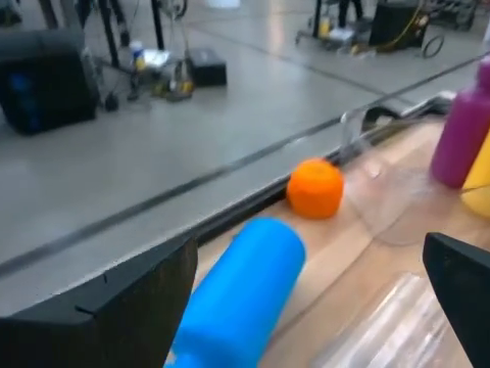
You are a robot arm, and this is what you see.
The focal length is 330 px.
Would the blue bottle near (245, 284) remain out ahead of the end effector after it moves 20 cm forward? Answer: no
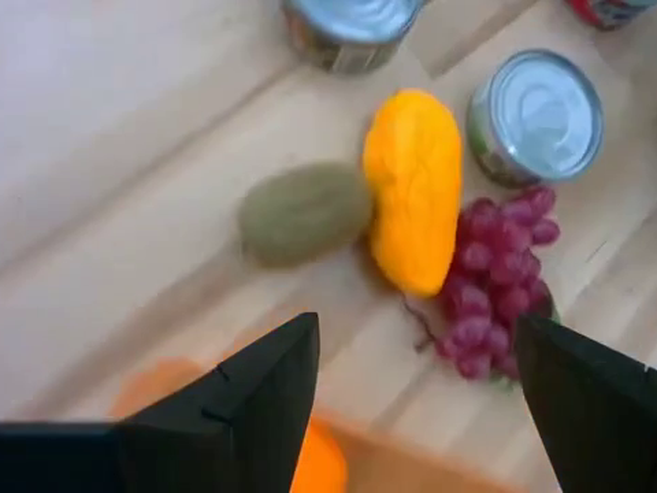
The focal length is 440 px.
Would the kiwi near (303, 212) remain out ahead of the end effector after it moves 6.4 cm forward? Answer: yes
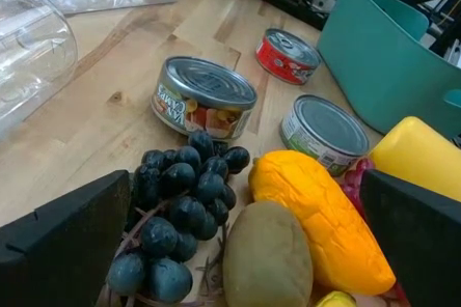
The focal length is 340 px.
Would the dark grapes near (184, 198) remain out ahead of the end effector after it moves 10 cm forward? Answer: no
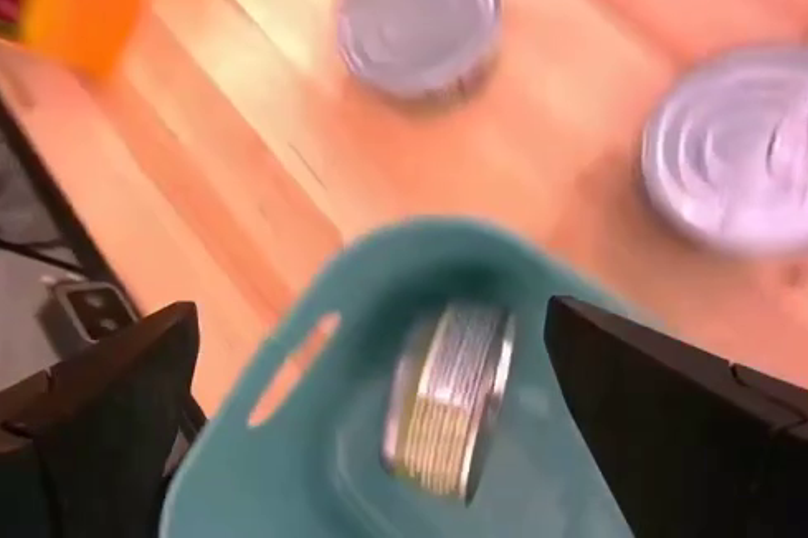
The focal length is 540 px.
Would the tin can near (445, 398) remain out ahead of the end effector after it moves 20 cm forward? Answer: no
